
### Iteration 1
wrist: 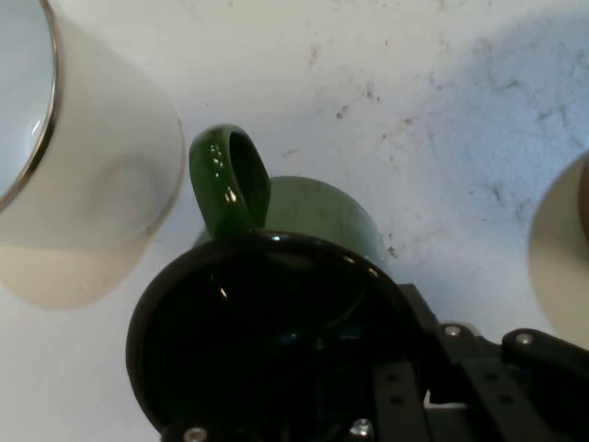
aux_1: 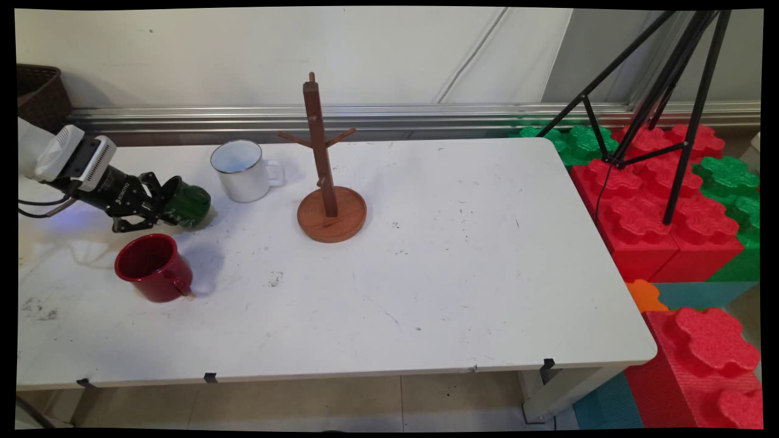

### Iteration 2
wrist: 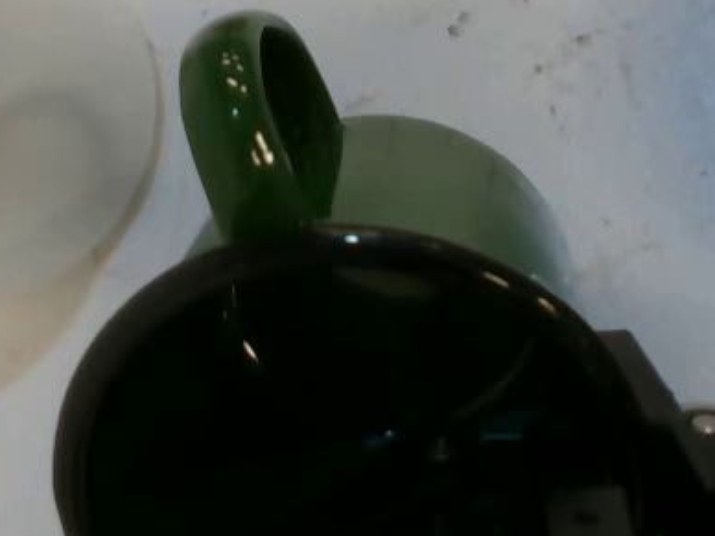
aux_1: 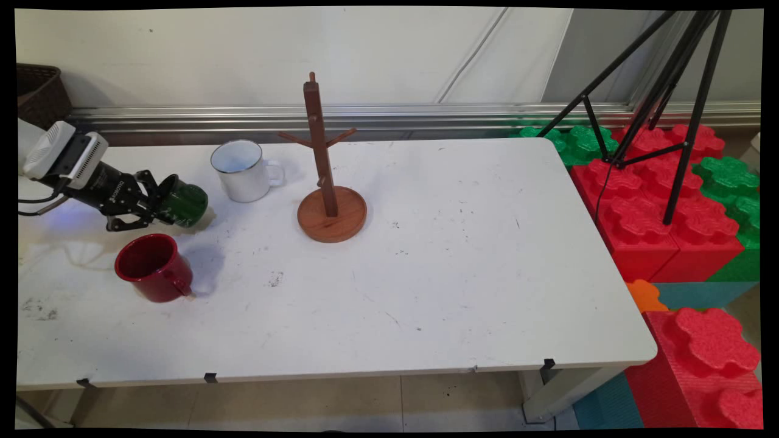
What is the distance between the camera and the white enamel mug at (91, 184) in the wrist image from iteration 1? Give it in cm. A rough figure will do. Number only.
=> 22
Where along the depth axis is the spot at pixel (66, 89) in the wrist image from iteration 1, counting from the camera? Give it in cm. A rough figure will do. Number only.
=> 19
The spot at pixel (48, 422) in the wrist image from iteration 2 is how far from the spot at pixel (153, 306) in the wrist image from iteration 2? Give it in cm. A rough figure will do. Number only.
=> 16
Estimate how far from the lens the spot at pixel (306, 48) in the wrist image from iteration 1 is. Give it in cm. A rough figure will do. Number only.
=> 27
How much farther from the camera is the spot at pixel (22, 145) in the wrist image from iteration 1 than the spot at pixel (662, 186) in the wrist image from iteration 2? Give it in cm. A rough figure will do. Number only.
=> 5
